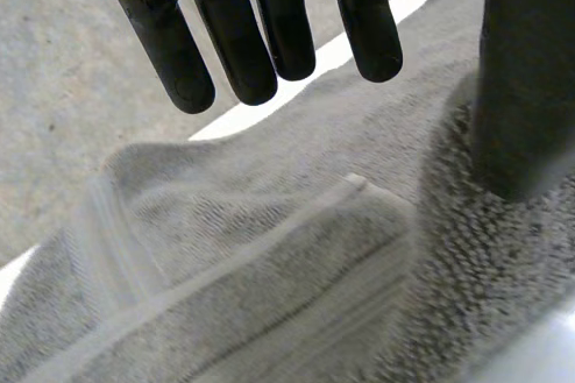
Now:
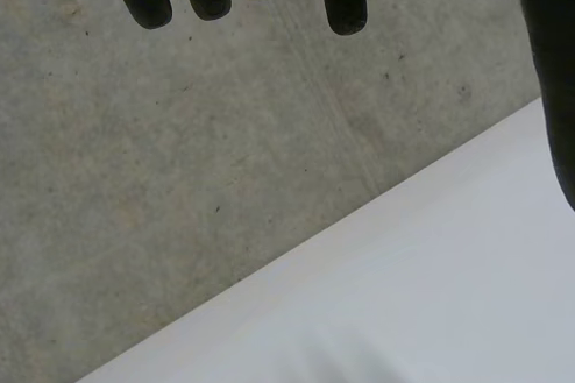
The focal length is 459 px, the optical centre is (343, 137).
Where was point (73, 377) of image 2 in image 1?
out of view
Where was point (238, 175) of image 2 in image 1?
[72, 87]
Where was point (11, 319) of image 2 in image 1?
out of view
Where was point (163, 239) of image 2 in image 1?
out of view
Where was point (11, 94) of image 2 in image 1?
out of view
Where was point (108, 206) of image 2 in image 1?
out of view
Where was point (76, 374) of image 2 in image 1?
out of view
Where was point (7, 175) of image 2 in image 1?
out of view
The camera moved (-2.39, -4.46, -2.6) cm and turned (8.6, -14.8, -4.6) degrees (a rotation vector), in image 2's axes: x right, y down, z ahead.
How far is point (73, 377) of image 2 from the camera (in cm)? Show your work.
In image 1: out of view, so can't triangulate
Estimated depth ≈ 55.0 cm
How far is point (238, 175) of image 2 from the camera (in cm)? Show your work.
In image 1: (72, 87)
Lens distortion: small
Without the rotation = (72, 87) rotated by (-8.6, 14.8, 4.6) degrees = (216, 143)
Parallax in y = 143 − 175 = -32 px
Pixels from centre = 143 − 137 = 6 px
Depth = (focal length × move down − pixels from centre × move ahead) / parallax = (459 × (-4.46) − 6 × (-2.6)) / (-32) = (-2047.14 − (-15.6)) / (-32) = -2031.54 / (-32) = 63.5 cm
